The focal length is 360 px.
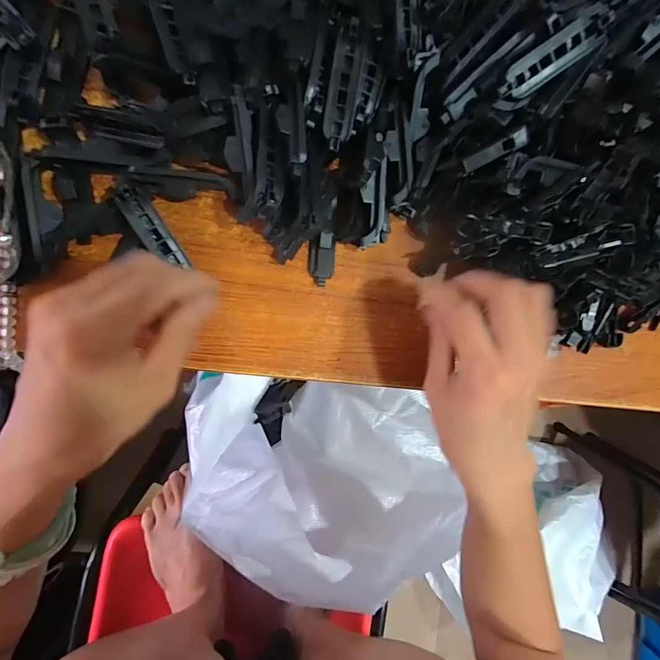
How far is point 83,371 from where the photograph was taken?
150 mm

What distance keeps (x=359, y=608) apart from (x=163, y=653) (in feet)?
0.527

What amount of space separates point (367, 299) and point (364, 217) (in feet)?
0.195

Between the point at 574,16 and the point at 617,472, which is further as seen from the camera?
the point at 617,472

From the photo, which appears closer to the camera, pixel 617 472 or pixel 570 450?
pixel 617 472

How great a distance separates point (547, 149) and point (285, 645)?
507 millimetres

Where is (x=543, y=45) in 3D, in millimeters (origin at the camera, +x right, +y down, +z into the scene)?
(125, -166, 211)

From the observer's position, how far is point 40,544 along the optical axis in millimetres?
208

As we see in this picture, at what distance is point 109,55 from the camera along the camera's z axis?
212 mm

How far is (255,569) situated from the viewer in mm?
294

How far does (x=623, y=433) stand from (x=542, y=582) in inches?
49.22

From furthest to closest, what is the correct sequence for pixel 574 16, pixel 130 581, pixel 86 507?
pixel 86 507 > pixel 130 581 > pixel 574 16

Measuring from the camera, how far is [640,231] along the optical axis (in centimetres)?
25.6

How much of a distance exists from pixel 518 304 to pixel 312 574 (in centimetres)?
30.5

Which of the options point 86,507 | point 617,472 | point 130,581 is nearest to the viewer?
point 130,581

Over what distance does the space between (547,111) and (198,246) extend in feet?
0.787

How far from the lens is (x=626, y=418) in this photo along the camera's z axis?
47.15 inches

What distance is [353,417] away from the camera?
518mm

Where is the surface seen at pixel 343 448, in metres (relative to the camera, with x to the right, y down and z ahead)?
(0.019, 0.170, 0.517)

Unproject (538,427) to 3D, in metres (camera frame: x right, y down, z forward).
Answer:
(0.556, 0.262, 0.958)

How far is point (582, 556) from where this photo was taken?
74.3cm

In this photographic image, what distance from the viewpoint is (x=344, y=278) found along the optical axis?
27.2 cm

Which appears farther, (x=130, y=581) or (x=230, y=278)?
(x=130, y=581)
